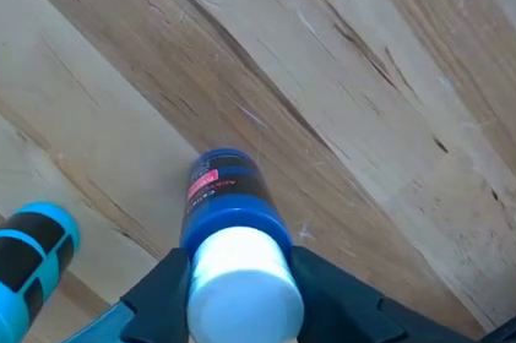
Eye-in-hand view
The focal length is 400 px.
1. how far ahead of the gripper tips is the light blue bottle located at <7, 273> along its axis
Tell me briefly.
Roughly 1.7 centimetres.
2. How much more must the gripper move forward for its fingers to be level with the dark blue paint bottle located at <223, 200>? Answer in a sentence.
I'd say 1.0 centimetres.
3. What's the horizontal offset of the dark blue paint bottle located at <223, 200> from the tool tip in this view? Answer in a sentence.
It's 0.6 centimetres left.
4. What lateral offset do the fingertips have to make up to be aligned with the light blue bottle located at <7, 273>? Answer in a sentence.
My estimate is 7.6 centimetres left.
